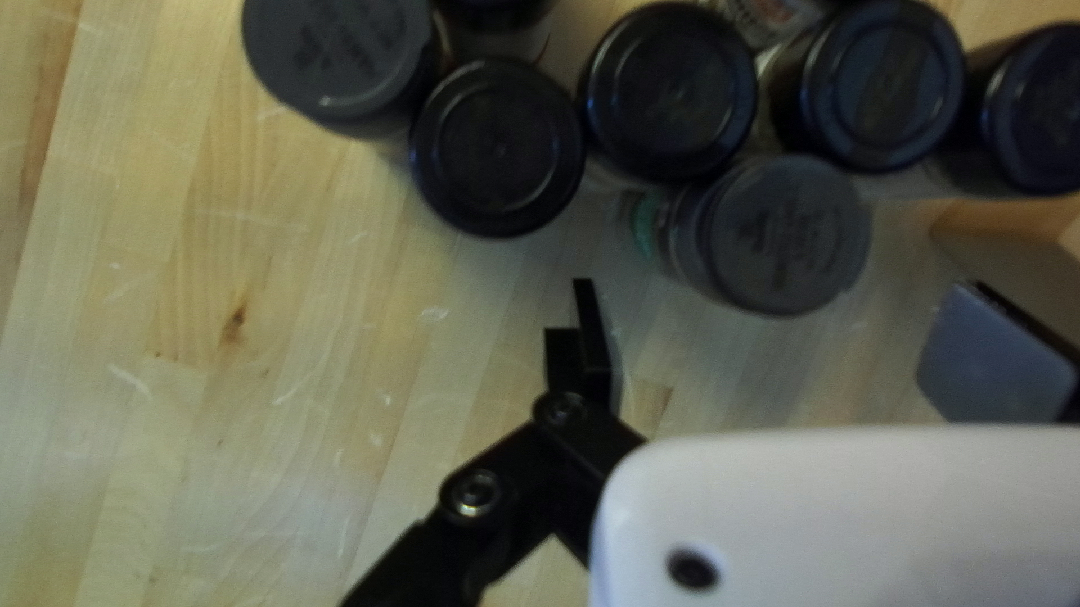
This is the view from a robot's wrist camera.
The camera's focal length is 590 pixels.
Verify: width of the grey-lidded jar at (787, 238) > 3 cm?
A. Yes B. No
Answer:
A
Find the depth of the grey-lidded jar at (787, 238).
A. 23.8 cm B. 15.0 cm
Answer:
B
